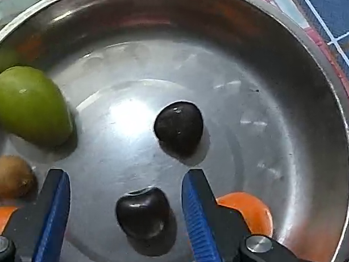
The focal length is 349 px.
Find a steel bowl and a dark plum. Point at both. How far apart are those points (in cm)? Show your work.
Steel bowl: pixel (324, 62), depth ≈ 16.7 cm
Dark plum: pixel (143, 214), depth ≈ 16.4 cm
Offset in the image plane ≈ 12.5 cm
Depth offset = 16.7 − 16.4 = 0.3 cm
Total distance = √(offset in the image plane² + depth offset²) = √(12.5² + 0.3²) = 12.5 cm
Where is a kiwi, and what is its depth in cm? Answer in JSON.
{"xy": [9, 177], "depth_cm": 18.9}
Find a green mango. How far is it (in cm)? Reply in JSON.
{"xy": [31, 105], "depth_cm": 18.7}
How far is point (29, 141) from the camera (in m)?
0.197
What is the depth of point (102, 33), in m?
0.224
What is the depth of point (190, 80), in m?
0.211
